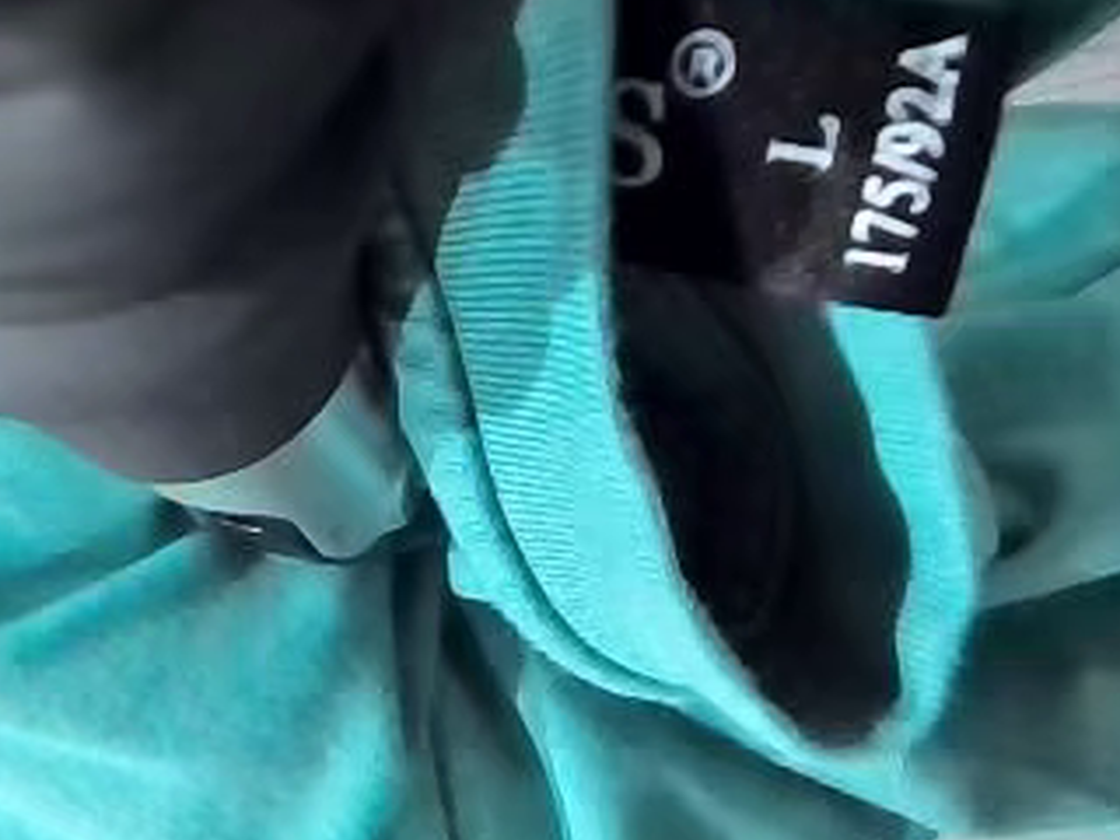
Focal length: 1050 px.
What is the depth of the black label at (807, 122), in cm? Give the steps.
Physical size ~ 2.2 cm
Opposite edges: (785, 294), (822, 6)
Size in pixels = sqrt((822 - 785)**2 + (294 - 6)**2) = 290 px
Depth = focal length * physical size / size in pixels = 1050 * 2.2 / 290 = 8.0 cm
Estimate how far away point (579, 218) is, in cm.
7.4
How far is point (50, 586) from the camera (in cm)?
10.1
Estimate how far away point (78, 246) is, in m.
0.058
